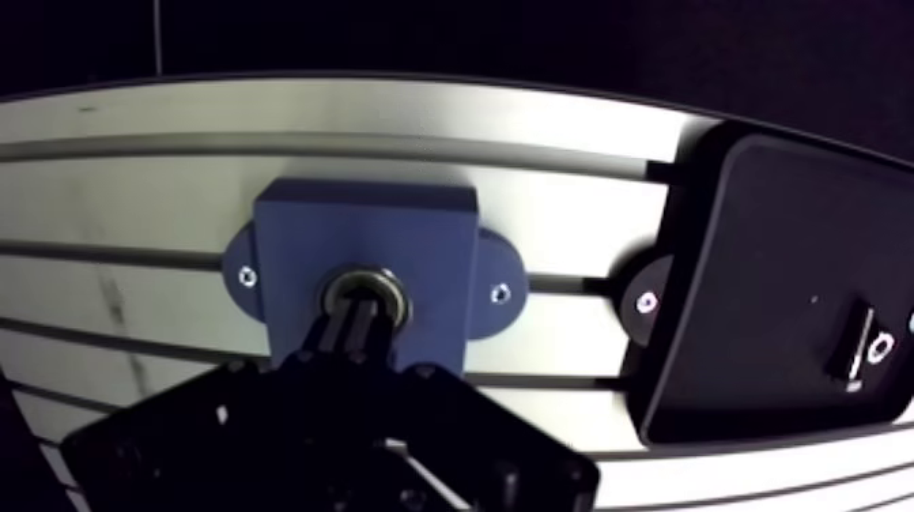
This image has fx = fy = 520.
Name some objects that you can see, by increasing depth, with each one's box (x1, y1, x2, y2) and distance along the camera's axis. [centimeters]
blue block: [254, 180, 479, 374]; 16.7 cm
black plastic tray: [628, 125, 914, 443]; 19.1 cm
silver screw: [238, 266, 258, 289]; 19.3 cm
silver screw: [635, 291, 658, 315]; 19.8 cm
silver screw: [490, 283, 511, 305]; 19.8 cm
small metal part: [866, 332, 895, 365]; 20.5 cm
small metal part: [846, 306, 875, 392]; 20.7 cm

